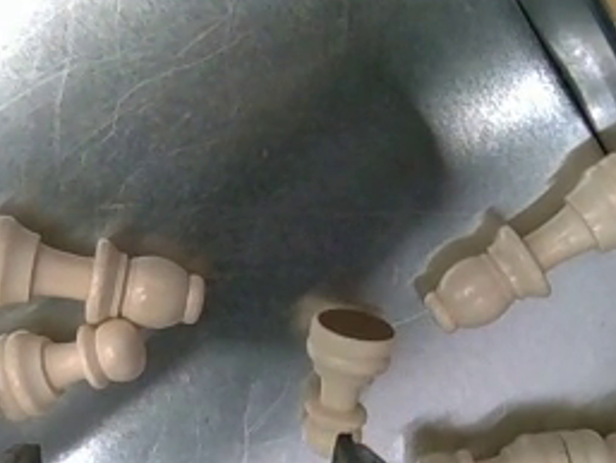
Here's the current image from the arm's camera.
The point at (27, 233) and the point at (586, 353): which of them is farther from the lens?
The point at (586, 353) is more distant.
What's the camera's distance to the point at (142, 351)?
Maybe 167 millimetres.
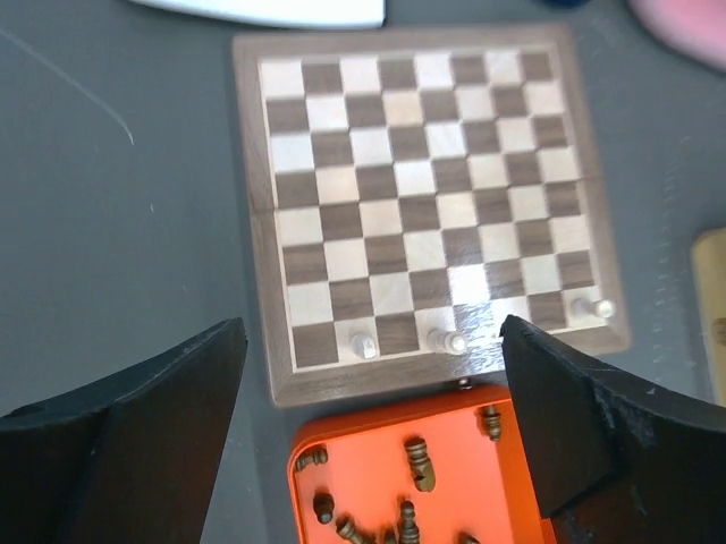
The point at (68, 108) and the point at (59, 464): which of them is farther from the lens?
The point at (68, 108) is more distant.
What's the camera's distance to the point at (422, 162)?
Maybe 352 millimetres.
